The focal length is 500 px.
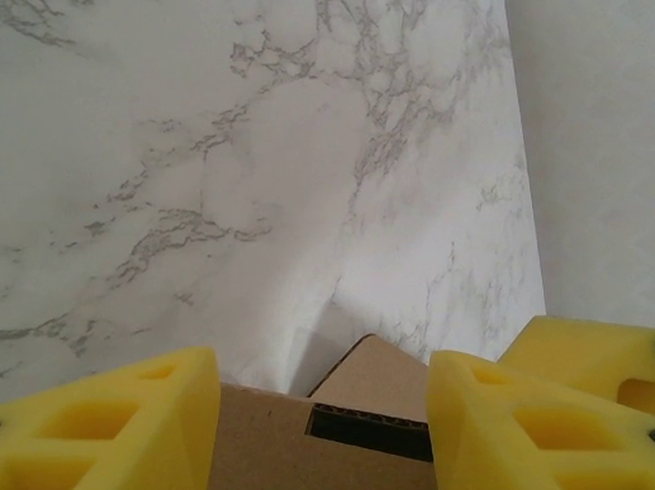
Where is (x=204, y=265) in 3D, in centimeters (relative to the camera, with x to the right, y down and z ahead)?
(-3.9, 0.6, 15.8)

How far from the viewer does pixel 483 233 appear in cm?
41.1

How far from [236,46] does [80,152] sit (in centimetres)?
7.3

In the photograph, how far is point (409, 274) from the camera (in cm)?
28.7

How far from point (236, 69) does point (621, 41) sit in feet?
1.657

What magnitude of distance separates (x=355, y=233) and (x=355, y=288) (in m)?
0.026

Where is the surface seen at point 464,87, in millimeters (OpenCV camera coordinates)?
(107, -123, 383)

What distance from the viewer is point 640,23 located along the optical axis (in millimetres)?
497

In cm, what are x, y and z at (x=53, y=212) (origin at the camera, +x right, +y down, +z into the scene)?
(-6.6, -0.8, 11.8)

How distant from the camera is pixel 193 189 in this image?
15.5 cm

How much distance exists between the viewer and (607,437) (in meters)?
0.064

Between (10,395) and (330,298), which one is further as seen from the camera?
(330,298)

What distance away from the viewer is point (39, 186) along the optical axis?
0.115 meters

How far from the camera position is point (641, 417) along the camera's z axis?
0.068 m

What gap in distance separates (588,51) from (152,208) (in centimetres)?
54.9

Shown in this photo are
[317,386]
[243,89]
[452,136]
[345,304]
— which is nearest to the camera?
[243,89]

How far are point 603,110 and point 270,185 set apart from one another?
0.503m

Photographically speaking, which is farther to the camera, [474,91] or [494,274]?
[494,274]

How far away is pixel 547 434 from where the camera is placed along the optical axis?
72 millimetres

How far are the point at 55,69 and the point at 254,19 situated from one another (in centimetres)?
8.3

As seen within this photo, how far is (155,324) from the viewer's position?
14.2 centimetres

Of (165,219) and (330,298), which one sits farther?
(330,298)

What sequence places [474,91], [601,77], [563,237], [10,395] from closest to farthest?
[10,395] < [474,91] < [601,77] < [563,237]
